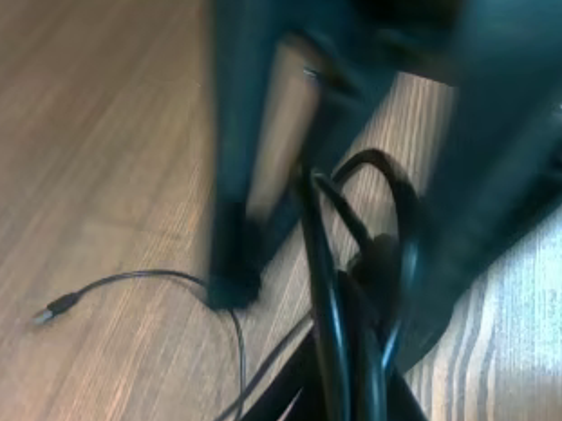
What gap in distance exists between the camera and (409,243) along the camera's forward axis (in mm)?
91

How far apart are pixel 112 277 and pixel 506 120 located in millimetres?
478

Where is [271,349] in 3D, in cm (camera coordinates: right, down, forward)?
(-0.5, 10.9, 47.0)

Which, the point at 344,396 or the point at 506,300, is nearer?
the point at 344,396

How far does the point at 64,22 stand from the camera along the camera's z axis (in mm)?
723

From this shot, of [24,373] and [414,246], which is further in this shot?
[24,373]

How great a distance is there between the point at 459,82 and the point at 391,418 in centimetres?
4.8

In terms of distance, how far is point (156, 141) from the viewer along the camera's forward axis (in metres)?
0.605

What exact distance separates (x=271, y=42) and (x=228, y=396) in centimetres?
37.6

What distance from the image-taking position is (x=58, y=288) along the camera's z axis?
51.8 cm

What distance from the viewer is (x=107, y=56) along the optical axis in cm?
68.4

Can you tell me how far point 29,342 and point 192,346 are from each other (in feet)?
0.417

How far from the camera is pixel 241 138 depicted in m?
0.121

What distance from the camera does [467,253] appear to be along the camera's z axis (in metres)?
0.097

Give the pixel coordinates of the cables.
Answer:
[362, 306]

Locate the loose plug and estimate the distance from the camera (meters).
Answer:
[51,313], 0.504 meters

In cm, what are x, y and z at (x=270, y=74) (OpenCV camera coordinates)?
(-0.2, -2.8, 12.3)

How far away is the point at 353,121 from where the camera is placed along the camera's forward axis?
0.511ft

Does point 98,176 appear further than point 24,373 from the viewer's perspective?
Yes
